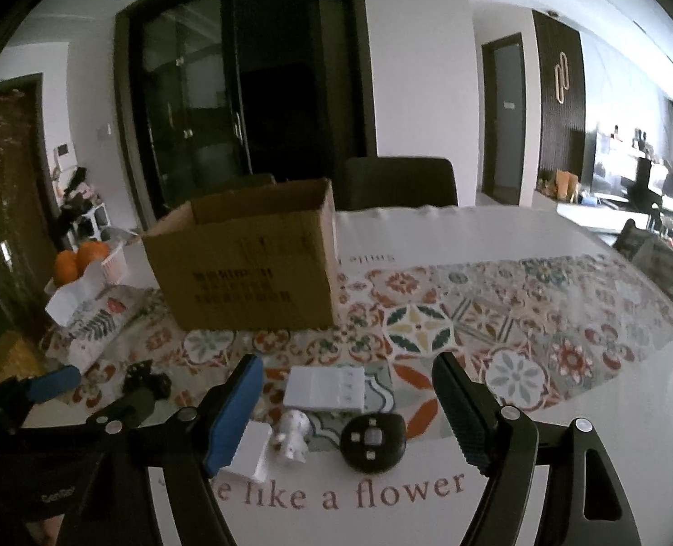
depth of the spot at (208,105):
130.1 centimetres
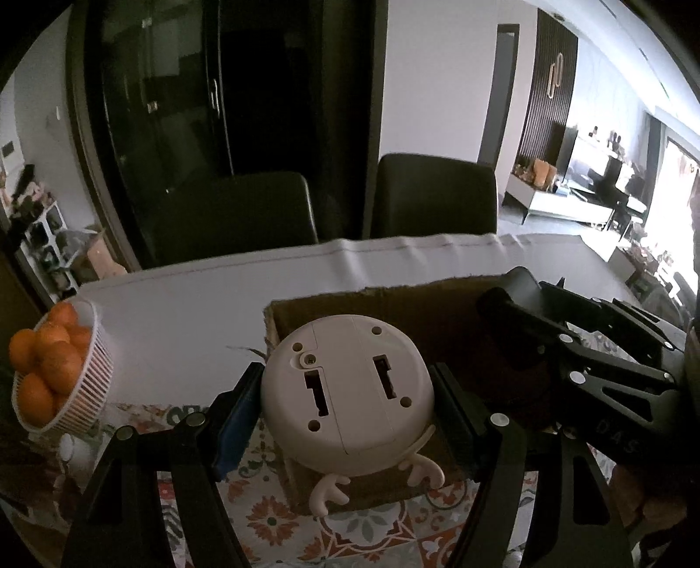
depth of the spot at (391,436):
8.0 centimetres
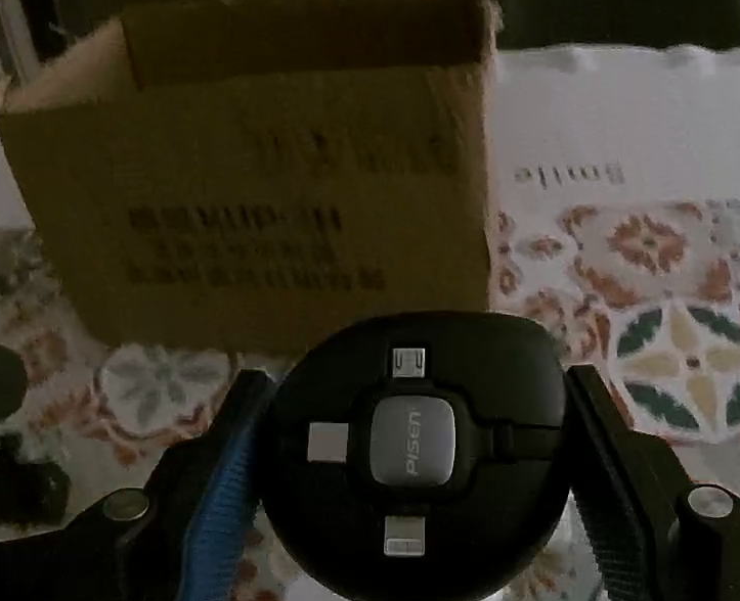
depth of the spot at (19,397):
14.7 centimetres
